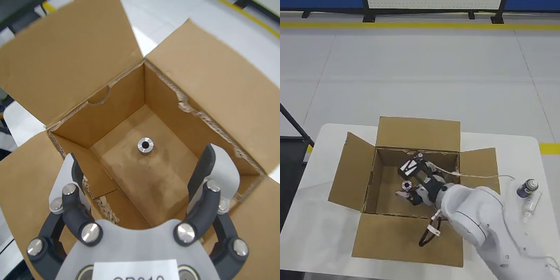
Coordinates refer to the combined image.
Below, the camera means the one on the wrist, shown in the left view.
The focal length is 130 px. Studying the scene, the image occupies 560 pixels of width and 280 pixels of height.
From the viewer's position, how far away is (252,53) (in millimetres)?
1194

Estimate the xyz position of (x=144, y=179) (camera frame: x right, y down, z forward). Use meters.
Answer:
(0.010, 0.107, 0.342)

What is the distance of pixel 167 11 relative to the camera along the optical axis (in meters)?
1.378

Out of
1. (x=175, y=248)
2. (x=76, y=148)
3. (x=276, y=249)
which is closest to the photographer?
(x=175, y=248)

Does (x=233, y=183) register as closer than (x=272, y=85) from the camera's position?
Yes

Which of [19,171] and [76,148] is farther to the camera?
[76,148]

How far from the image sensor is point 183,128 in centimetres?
29.2

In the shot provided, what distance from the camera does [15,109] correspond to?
0.419 metres

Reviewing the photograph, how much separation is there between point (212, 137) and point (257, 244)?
0.163m

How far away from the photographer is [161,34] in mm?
1287

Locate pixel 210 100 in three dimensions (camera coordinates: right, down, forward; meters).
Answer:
(0.122, -0.068, 0.215)

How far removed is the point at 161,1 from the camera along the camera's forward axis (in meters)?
1.428

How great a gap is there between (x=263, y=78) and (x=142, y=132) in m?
0.290

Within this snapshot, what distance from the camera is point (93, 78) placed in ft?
0.747

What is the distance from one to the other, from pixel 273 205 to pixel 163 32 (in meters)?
1.676

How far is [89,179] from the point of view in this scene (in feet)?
0.763

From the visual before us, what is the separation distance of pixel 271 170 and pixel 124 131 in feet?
1.067

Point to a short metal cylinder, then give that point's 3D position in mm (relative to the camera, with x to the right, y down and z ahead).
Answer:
[146,145], at (13, 16, 321)
